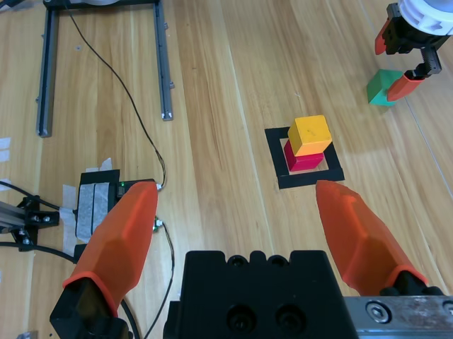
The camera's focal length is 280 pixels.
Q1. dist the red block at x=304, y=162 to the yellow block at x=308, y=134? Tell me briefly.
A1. I'd say 5.3 centimetres.

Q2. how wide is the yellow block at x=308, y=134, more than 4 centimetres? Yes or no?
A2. Yes

